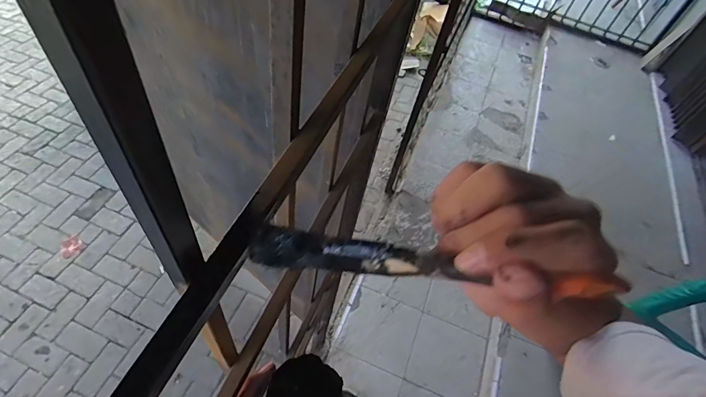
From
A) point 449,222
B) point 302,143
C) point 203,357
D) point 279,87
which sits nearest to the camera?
point 449,222

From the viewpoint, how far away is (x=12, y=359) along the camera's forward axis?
4.991 ft

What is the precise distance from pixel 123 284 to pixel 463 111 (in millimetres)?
2054

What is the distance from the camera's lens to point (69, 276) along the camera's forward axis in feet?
5.73

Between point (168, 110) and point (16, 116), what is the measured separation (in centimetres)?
169.5

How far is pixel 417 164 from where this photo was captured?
209.6cm

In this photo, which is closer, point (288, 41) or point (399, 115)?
point (288, 41)

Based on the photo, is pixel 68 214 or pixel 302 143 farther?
pixel 68 214

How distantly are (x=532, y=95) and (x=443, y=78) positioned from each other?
599 mm

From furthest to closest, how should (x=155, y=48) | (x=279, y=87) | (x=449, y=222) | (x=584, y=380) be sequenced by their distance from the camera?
1. (x=155, y=48)
2. (x=584, y=380)
3. (x=279, y=87)
4. (x=449, y=222)

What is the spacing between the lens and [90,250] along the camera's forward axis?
1.83 meters

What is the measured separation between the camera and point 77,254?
181.4 centimetres

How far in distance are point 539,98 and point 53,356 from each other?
2.85m

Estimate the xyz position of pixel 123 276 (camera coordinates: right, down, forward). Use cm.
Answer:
(-104.3, 35.3, 175.1)

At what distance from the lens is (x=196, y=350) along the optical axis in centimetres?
161.1

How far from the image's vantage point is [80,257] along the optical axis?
1806 millimetres

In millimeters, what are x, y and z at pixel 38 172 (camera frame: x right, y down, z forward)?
(-1663, -137, 2040)

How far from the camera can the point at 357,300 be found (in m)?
1.64

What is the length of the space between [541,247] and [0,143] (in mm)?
2833

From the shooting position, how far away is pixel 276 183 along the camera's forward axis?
24.2cm

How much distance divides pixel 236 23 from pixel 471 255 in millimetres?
710

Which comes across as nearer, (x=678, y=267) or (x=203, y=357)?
(x=203, y=357)

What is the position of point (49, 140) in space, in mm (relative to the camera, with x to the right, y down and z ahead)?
(-1702, -326, 2161)
